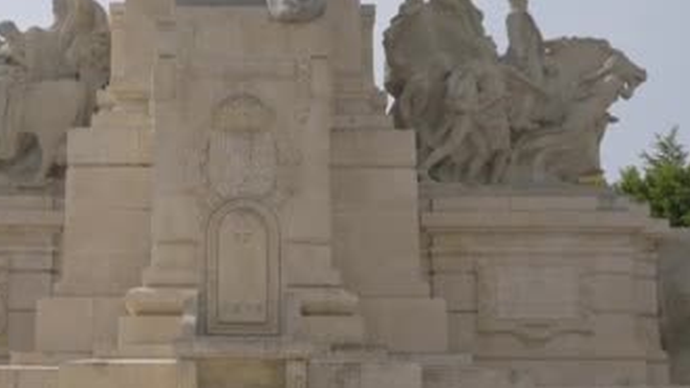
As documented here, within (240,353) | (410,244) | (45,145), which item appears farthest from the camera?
(45,145)

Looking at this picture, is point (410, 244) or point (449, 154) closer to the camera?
point (410, 244)

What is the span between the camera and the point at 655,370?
811 inches

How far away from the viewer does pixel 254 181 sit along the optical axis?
16.6 m

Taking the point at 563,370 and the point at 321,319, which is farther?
the point at 563,370

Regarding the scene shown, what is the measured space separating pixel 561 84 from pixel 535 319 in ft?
13.4

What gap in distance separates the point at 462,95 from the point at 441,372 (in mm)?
6632

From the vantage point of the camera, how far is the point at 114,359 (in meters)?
15.4

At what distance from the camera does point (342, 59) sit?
1942 centimetres

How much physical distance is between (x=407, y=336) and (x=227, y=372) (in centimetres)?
333

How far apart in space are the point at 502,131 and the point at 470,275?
2374mm

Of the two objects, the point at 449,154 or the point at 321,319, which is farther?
the point at 449,154

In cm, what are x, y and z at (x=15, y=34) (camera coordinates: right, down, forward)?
(-499, -242, 2231)

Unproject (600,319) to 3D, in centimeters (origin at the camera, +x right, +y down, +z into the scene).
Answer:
(349, 172, 2057)

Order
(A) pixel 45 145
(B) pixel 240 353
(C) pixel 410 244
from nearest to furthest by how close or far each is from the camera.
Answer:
(B) pixel 240 353, (C) pixel 410 244, (A) pixel 45 145

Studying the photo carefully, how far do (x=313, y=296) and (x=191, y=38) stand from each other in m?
3.33

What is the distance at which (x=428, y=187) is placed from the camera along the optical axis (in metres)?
21.1

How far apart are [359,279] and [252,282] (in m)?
2.15

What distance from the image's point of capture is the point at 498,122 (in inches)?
854

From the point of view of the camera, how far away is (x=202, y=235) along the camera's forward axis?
1616 cm

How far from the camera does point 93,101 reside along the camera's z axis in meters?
21.9

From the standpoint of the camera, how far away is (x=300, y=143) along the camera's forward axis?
55.1 ft

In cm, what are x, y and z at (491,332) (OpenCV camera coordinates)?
(199, 189, 2039)
